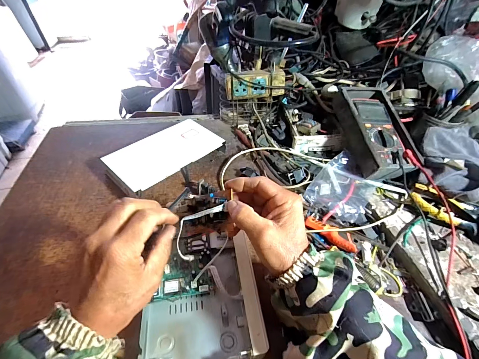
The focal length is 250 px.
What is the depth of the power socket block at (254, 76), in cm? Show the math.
Endpoints: (225, 88), (285, 80)
Actual size ≈ 14.0 cm
Size in the image = √((285 - 225)² + (88 - 80)²) = 61 px
Depth = focal length × actual size / size in the image = 250 × 14.0 / 61 = 57.4 cm
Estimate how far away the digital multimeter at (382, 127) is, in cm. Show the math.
Endpoints: (344, 86), (396, 177)
Actual size ≈ 22.2 cm
Size in the image = √((396 - 344)² + (177 - 86)²) = 105 px
Depth = focal length × actual size / size in the image = 250 × 22.2 / 105 = 52.9 cm
